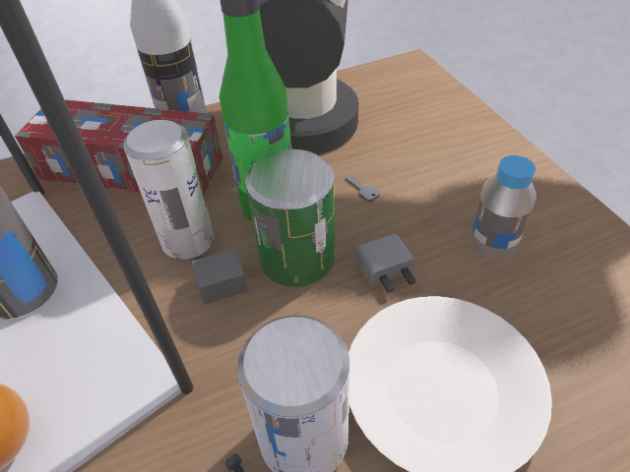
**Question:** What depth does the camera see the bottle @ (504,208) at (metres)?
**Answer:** Looking through the camera, the bottle @ (504,208) is about 0.459 m away.

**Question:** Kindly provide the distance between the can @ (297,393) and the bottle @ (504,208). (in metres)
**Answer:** The distance separating the can @ (297,393) and the bottle @ (504,208) is roughly 0.267 m.

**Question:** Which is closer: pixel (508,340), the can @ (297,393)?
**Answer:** In the depth comparison of pixel (508,340) and the can @ (297,393), the closer one is the can @ (297,393).

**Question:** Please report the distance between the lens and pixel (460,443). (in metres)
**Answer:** Pixel (460,443) appears at a camera distance of 0.385 m.

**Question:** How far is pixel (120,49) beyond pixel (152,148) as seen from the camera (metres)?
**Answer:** Pixel (120,49) is more remote from the camera than pixel (152,148) by 1.770 m.

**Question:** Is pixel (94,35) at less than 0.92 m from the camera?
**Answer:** No

